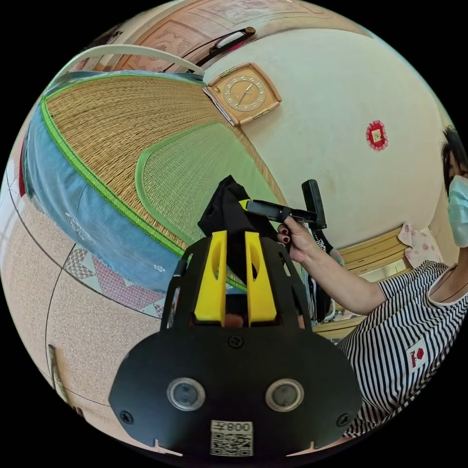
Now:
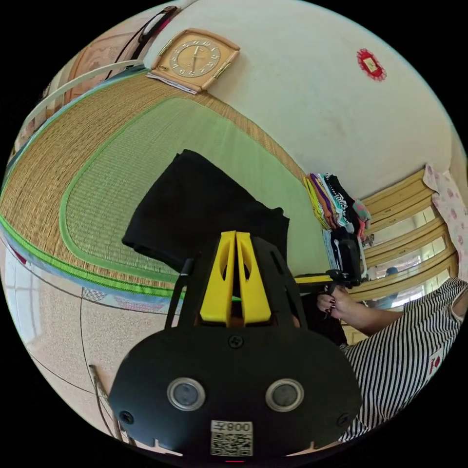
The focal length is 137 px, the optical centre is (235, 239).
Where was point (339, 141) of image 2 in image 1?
[328, 196]
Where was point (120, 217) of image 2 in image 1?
[190, 200]
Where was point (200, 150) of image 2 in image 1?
[236, 177]
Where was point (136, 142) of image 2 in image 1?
[200, 148]
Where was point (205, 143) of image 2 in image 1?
[239, 172]
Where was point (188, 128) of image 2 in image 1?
[229, 155]
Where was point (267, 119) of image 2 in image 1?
[277, 165]
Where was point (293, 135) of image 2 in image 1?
[293, 184]
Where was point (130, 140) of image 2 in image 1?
[196, 144]
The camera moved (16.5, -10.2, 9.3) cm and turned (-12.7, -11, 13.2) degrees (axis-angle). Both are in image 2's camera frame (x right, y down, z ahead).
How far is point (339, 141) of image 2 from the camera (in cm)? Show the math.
Same point in image 1: (328, 196)
Lens distortion: too large to triangulate
Depth ≈ 90.2 cm
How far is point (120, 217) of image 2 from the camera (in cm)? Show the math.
Same point in image 1: (190, 200)
Lens distortion: too large to triangulate
Depth ≈ 22.8 cm
